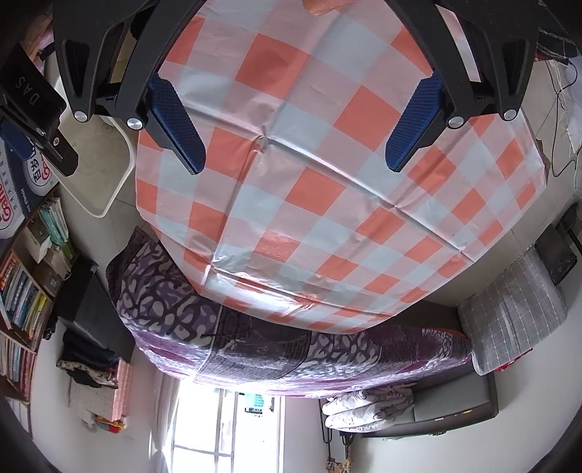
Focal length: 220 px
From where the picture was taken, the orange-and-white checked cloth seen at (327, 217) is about 299 mm away.
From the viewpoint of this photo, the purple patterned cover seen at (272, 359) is 533 mm away.
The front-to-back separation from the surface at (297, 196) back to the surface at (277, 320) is 252 mm.
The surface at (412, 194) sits 266 mm from the camera.
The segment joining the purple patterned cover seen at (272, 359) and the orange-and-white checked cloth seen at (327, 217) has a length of 445 mm.
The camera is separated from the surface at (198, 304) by 490 mm.
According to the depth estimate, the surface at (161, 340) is 491 mm from the camera.
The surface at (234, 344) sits 500 mm from the camera.
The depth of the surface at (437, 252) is 345 mm.
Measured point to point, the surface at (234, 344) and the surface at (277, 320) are 128 mm apart.
